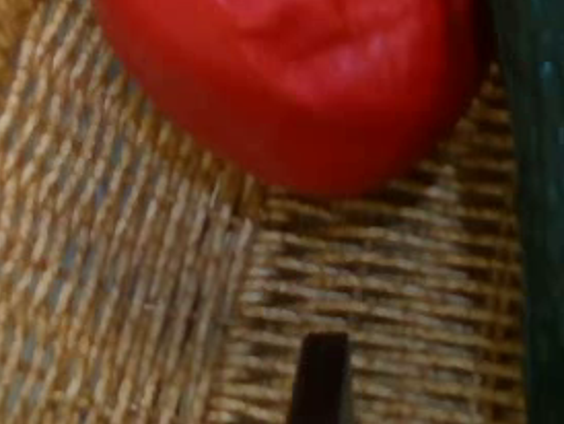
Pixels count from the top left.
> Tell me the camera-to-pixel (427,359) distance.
24.0 centimetres.
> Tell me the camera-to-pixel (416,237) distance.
24.9 centimetres.
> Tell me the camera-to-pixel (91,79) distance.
24.4 centimetres.
